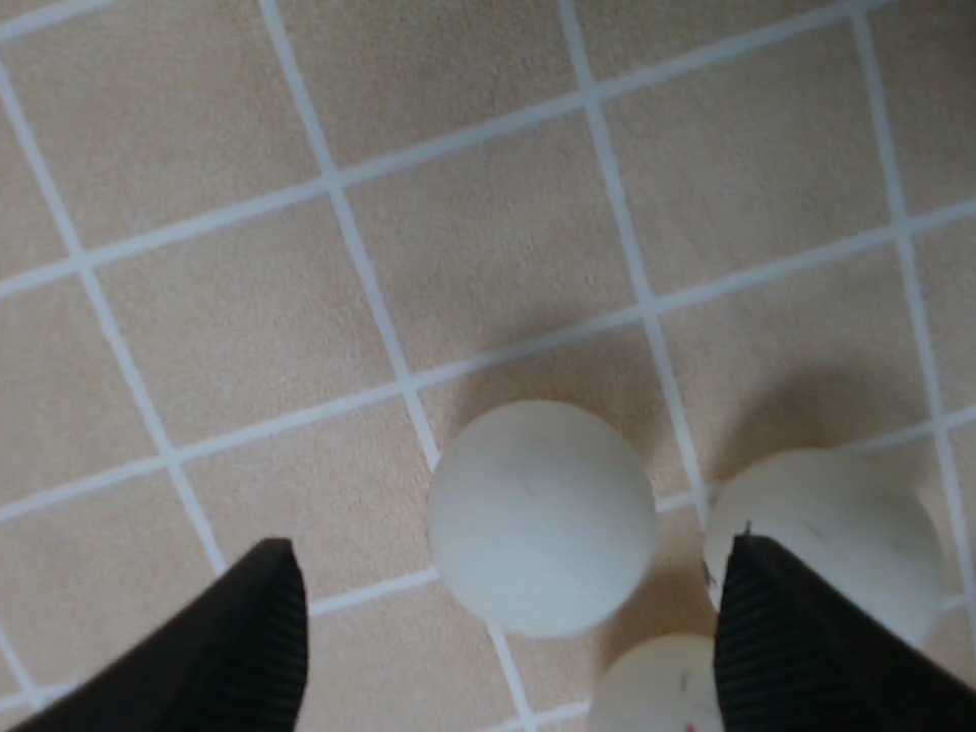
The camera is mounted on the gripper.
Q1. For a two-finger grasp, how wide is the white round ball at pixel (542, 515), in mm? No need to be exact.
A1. 38 mm

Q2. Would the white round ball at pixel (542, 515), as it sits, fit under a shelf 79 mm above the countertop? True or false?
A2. true

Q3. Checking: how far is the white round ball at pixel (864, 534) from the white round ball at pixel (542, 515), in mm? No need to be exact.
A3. 51 mm

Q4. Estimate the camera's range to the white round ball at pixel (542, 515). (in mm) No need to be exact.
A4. 146 mm

